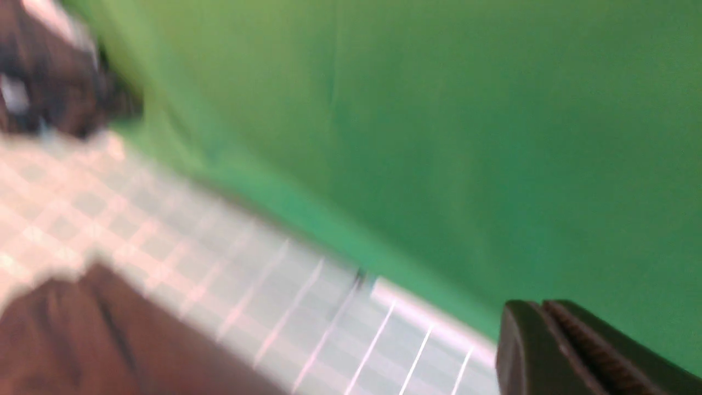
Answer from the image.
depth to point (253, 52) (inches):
20.7
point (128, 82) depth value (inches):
27.3
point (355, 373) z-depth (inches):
21.3
